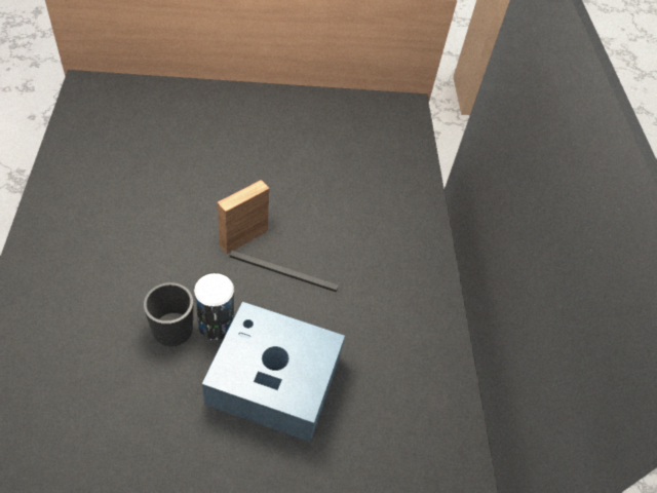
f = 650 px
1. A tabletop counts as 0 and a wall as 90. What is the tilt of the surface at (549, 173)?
90 degrees
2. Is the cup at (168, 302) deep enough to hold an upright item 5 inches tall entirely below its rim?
no
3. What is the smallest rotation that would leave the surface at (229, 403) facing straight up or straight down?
90 degrees
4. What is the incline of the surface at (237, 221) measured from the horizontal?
90 degrees
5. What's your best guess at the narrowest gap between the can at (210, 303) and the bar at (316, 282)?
5 inches
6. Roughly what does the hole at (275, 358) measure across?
2 inches
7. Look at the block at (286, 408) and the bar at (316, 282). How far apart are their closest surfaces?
5 inches
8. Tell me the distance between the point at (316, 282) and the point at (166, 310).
11 inches
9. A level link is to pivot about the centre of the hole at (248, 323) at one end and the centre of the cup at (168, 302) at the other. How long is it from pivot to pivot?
6 inches
